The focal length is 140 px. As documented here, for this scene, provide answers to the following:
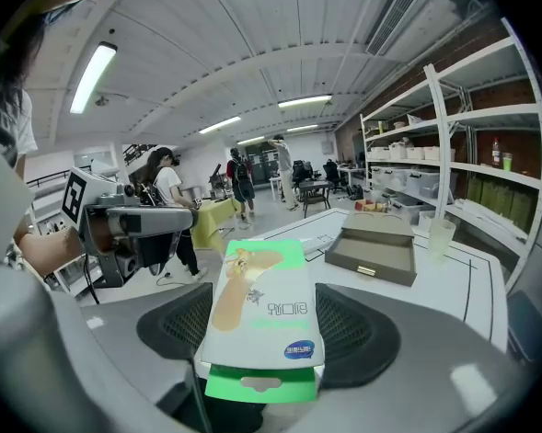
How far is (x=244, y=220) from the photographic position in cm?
311.1

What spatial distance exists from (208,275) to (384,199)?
3002 mm

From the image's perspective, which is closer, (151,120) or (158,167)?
(158,167)

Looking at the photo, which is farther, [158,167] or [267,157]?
[267,157]

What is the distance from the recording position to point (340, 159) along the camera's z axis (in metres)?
5.380

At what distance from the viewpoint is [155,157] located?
1.036 metres

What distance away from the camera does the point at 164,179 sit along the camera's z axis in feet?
3.348

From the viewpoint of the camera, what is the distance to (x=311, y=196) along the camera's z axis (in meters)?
3.025

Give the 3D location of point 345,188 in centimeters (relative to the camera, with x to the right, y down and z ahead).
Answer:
(262.2, -99.0, 455.3)

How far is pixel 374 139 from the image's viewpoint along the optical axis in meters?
2.113

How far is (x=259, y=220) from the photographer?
312.9 centimetres

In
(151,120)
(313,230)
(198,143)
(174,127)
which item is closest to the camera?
(313,230)

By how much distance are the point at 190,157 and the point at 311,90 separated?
15.206ft

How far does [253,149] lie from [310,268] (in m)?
5.584

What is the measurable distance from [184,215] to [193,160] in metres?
5.734

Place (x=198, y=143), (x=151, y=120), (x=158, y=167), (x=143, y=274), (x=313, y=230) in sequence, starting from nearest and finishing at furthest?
(x=313, y=230) → (x=158, y=167) → (x=143, y=274) → (x=151, y=120) → (x=198, y=143)

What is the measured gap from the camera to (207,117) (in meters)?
3.107

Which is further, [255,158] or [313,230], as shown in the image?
[255,158]

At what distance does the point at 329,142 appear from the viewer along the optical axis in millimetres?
5230

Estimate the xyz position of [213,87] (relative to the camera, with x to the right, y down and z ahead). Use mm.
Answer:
(-1028, -2413, 1904)

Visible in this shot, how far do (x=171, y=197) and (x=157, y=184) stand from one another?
6.90 inches

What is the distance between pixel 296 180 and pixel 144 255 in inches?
178.21

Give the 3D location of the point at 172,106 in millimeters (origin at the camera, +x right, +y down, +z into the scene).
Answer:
(-1869, -2145, 1879)
